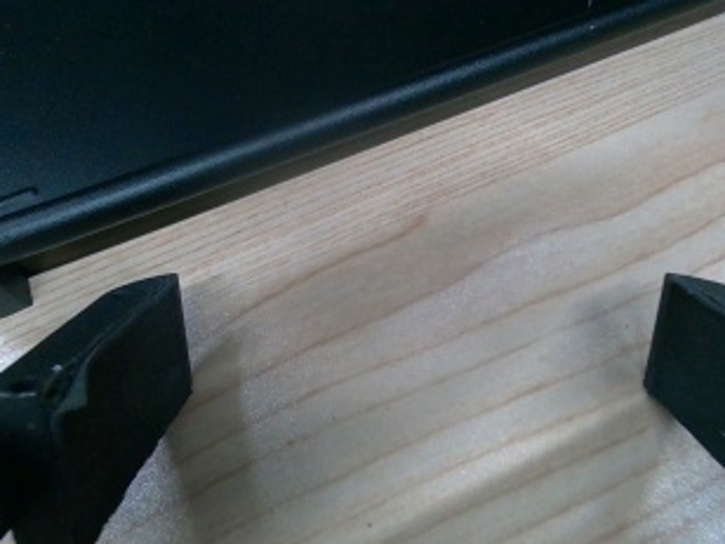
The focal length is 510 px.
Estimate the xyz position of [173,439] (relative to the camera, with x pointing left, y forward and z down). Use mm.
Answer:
(45, 121, 39)

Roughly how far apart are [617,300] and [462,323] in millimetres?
41

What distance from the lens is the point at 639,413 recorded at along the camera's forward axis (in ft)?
0.40

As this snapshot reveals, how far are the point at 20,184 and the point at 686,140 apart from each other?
0.19 m

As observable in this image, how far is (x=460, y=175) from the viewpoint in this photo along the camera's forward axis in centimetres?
14.8

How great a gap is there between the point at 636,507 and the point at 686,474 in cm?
1.4

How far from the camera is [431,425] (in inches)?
4.77

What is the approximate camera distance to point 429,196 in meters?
0.15

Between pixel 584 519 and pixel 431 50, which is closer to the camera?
pixel 584 519

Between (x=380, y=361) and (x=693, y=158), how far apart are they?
0.11m

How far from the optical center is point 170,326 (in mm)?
92

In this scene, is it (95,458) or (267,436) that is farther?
(267,436)

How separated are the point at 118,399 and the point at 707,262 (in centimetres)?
14.4

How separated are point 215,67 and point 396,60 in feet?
0.17

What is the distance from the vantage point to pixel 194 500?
116 millimetres

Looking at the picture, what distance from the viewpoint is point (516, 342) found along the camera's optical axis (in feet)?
0.42

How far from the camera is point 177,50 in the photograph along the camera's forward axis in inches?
5.84

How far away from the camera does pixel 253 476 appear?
0.12 meters

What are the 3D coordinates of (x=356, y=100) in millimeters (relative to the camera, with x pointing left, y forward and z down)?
(2, 137, -46)

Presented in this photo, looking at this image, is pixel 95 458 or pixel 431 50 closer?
pixel 95 458

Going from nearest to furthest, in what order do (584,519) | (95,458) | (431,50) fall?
1. (95,458)
2. (584,519)
3. (431,50)

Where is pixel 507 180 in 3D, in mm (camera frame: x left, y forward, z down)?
(-42, 147, -27)

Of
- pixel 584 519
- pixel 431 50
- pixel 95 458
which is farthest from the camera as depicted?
pixel 431 50
